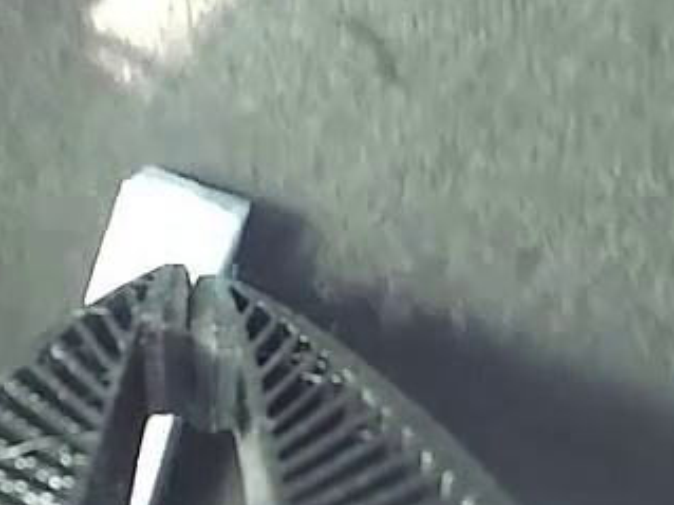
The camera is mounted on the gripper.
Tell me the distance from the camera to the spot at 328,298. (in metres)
0.145 metres
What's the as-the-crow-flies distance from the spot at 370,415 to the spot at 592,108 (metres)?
0.057 metres
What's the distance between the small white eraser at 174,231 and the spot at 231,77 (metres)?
0.025 metres
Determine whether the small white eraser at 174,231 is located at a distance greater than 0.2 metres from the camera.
no
